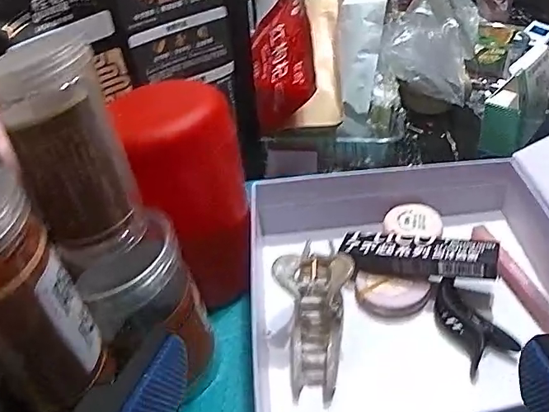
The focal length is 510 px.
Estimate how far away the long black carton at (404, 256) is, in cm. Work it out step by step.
Actual span ≈ 11.7 cm
Edge pixels: (338, 252), (497, 263)
Span in the image = √((497 - 338)² + (263 - 252)²) = 159 px
Depth = focal length · actual span / span in the image = 510 · 11.7 / 159 = 37.5 cm
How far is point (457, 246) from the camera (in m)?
0.359
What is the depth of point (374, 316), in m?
0.362
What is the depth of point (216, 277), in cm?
35.7
